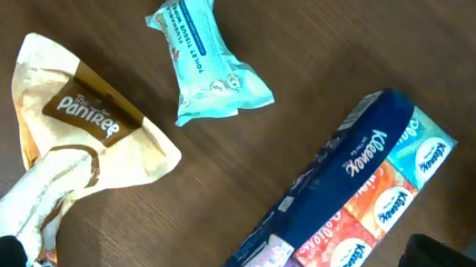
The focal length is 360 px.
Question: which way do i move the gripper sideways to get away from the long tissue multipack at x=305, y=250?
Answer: left

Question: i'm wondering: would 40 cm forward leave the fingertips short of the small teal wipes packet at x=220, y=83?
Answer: nope

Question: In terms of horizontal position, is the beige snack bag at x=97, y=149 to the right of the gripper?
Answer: nope

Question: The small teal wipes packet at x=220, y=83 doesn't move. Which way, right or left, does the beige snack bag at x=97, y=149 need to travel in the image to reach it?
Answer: right

